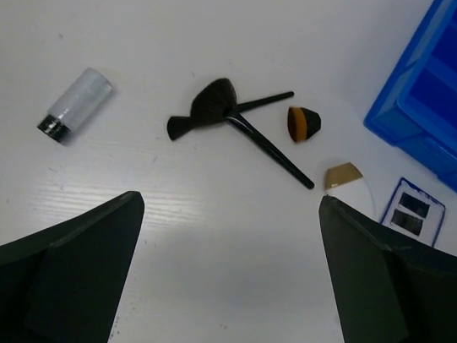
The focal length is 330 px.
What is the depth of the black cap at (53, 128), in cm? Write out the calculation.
Physical span ≈ 2.7 cm
Endpoints: (44, 120), (64, 137)
Span in the image = sqrt((64 - 44)^2 + (137 - 120)^2) = 26 px
Depth = focal length * physical span / span in the image = 330 * 2.7 / 26 = 34.3 cm
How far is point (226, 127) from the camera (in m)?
0.426
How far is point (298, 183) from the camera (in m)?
0.429
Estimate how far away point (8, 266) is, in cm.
6.8
